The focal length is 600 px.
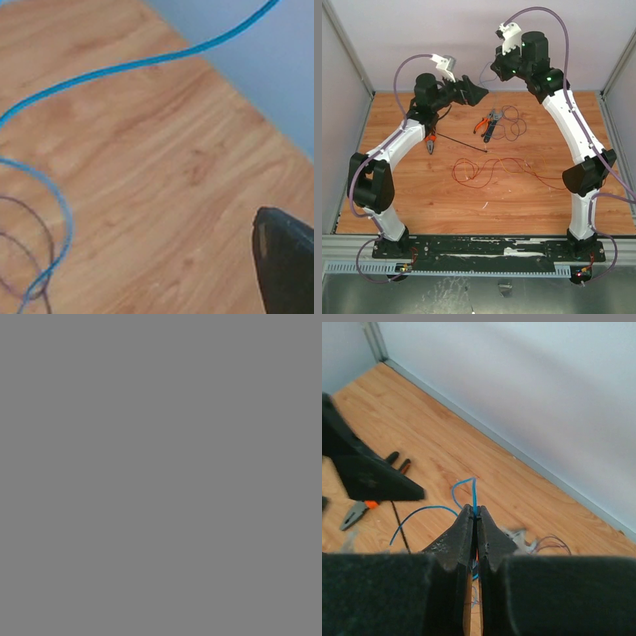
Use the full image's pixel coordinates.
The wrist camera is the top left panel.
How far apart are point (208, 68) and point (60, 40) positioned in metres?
0.202

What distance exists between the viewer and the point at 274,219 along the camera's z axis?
138 millimetres

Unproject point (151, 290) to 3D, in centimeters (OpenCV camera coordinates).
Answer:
(-0.6, 11.5, 52.7)

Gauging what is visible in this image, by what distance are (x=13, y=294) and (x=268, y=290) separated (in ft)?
1.159

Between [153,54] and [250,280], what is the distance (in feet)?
0.962

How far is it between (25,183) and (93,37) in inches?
9.34

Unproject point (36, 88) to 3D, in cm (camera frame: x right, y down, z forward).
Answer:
(-12.2, -6.9, 59.7)

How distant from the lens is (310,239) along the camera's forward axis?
0.394 ft

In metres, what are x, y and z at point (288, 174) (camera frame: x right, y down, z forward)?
(0.150, 0.020, 0.722)

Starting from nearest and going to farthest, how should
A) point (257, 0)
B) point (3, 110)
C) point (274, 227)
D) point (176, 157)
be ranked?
1. point (274, 227)
2. point (3, 110)
3. point (176, 157)
4. point (257, 0)

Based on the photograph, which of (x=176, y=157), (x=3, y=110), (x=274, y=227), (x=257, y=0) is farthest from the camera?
(x=257, y=0)

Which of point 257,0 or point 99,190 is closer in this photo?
point 99,190

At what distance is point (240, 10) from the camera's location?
0.803 m

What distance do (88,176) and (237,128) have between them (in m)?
0.230

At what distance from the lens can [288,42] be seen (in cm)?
78.7

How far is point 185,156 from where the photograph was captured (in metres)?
0.650

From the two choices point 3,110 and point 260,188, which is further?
point 260,188

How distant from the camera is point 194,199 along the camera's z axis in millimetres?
619

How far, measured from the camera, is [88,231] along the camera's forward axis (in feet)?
1.736

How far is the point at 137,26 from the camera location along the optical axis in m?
0.747

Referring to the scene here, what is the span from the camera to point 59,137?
1.886 ft

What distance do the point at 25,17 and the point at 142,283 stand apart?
0.321 meters

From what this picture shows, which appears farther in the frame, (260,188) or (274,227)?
(260,188)
